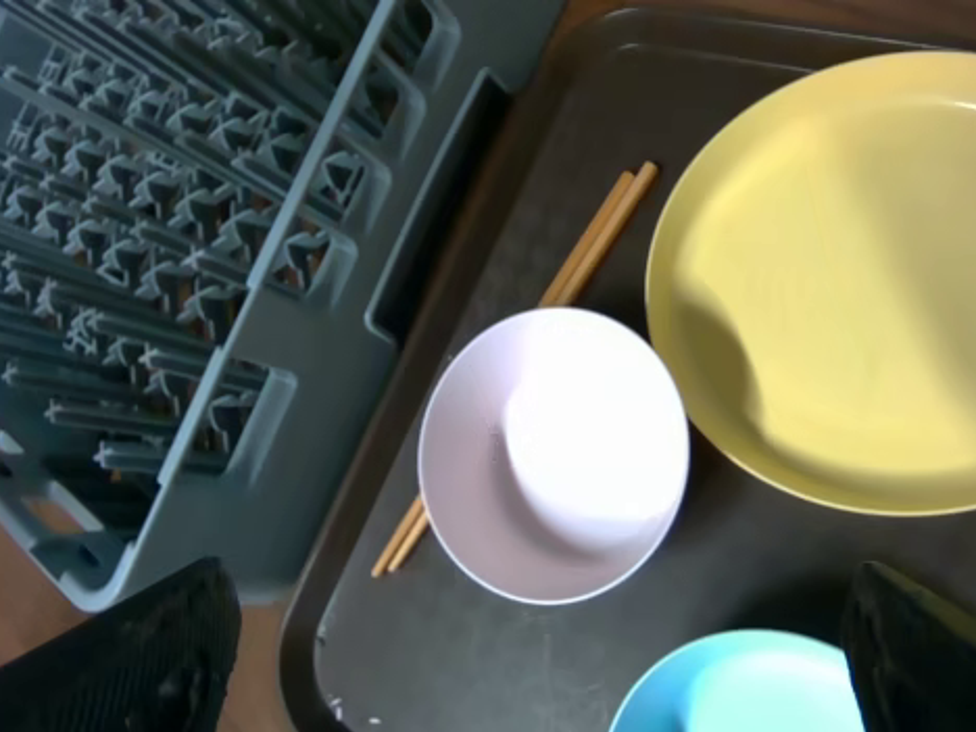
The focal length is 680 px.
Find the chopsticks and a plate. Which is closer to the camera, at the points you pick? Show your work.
Chopsticks: at (589, 238), depth ~ 33.4 cm
Plate: at (924, 272), depth ~ 26.8 cm
Depths: 26.8 < 33.4
Closer: plate
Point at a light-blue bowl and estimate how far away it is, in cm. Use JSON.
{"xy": [747, 699], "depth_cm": 26.3}
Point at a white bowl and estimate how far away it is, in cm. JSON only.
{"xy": [555, 451], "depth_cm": 32.2}
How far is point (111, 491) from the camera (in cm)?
40.6
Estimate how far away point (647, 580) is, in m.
0.292
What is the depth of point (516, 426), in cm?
33.0
